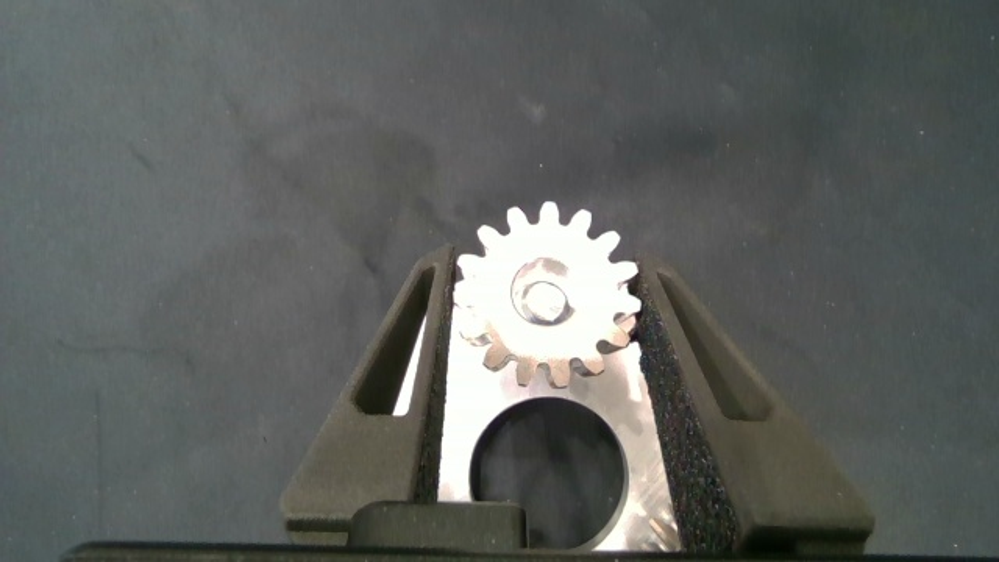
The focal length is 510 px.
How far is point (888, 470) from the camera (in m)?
0.167
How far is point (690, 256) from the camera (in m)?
0.176
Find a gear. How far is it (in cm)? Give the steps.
Pixel: (542, 295)
Endpoints: (547, 203), (547, 375)
Apparent size = 375 − 203 = 172 px
Real size ≈ 3.8 cm
Depth = focal length × real size ÷ apparent size = 510 × 3.8 ÷ 172 = 11.3 cm
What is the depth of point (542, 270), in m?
0.114
